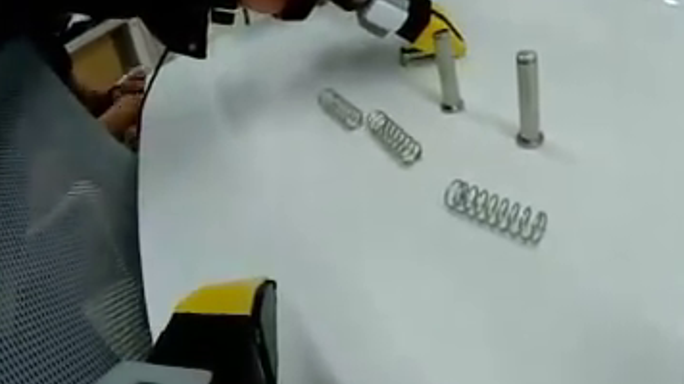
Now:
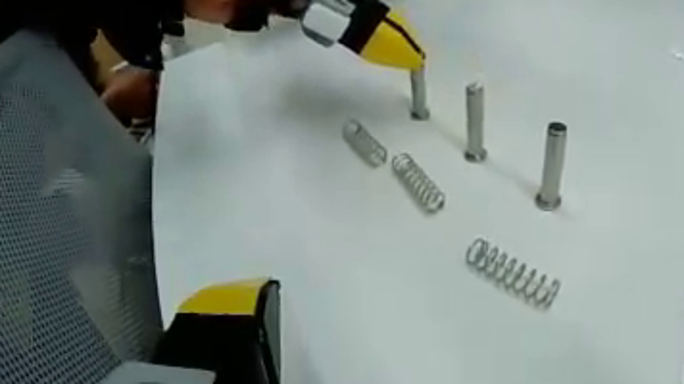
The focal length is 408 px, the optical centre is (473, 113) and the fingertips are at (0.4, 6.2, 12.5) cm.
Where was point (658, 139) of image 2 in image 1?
[642, 74]
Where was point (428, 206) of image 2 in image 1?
[404, 158]
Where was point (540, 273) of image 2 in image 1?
[524, 207]
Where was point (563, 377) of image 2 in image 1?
[558, 315]
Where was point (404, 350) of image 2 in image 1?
[386, 302]
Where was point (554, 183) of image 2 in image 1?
[533, 119]
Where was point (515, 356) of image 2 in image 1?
[504, 296]
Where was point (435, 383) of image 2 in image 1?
[420, 333]
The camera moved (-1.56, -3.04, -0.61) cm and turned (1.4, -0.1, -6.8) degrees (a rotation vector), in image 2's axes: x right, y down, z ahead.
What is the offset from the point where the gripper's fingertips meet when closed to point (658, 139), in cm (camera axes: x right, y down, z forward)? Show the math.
Match in image 1: (642, 74)
Lens distortion: too large to triangulate
Estimated depth ≈ 31.8 cm
Right of the camera ≈ 15.5 cm
Down from the camera ≈ 2.1 cm
From the fingertips = (right, down, depth) - fingertips = (15.5, 2.1, 31.8) - (0.4, 6.2, 12.5) = (15.1, -4.1, 19.3) cm
Would closing now pinch that exact spot? no
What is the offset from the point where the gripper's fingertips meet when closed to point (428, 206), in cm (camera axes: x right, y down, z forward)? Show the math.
Match in image 1: (404, 158)
Lens distortion: small
With the camera's turn undone = (404, 158) rotated by (-1.4, 0.1, 6.8) degrees = (399, 160)
Parallax in y = 160 - 206 = -46 px
Pixels from centre = 160 - 113 = 47 px
Depth = (focal length · move down - pixels from centre · move ahead) / parallax = (408 · (-3.04) - 47 · (-0.61)) / (-46) = (-1240.32 - (-28.67)) / (-46) = -1211.65 / (-46) = 26.3 cm
Right of the camera = (x - centre x) · depth / focal length = (428 - 473) · 26.3 / 408 = -2.9 cm
Down from the camera = (y - centre y) · depth / focal length = (206 - 113) · 26.3 / 408 = 6.0 cm
From the fingertips = (right, down, depth) - fingertips = (-2.9, 6.0, 26.3) - (0.4, 6.2, 12.5) = (-3.3, -0.2, 13.8) cm
Would closing now pinch that exact spot? no
